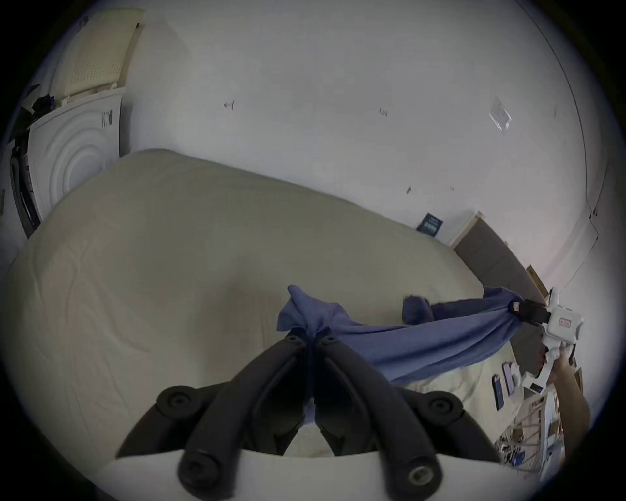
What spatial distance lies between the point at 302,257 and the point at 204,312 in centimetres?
26.1

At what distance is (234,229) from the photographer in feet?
1.420

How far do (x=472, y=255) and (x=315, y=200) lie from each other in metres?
1.050

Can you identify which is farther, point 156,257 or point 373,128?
point 373,128

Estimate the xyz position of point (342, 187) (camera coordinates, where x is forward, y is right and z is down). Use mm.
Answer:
(865, 142, -311)

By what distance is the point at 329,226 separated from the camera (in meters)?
0.616

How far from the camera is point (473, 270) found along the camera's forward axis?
33.85 inches

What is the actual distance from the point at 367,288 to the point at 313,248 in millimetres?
176

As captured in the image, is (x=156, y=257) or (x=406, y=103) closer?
(x=156, y=257)

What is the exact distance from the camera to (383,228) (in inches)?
31.32

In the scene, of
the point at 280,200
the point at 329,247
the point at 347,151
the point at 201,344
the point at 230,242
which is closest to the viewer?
the point at 201,344

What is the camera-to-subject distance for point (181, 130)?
2.019ft

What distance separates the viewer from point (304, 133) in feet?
2.283

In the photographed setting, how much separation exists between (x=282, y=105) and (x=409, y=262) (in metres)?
0.821

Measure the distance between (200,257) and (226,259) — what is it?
56 millimetres

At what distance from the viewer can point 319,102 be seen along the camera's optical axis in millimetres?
609

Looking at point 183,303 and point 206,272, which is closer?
point 183,303

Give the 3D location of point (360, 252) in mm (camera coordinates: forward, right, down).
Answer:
(568, 146, 6)

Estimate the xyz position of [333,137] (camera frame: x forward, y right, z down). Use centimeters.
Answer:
(71.2, 8.7, -50.0)

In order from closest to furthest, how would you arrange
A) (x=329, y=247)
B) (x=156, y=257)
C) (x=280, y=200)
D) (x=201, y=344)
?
1. (x=201, y=344)
2. (x=156, y=257)
3. (x=329, y=247)
4. (x=280, y=200)

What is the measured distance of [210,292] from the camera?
29.3cm

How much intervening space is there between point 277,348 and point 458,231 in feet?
4.699

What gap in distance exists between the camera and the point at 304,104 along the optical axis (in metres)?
0.614
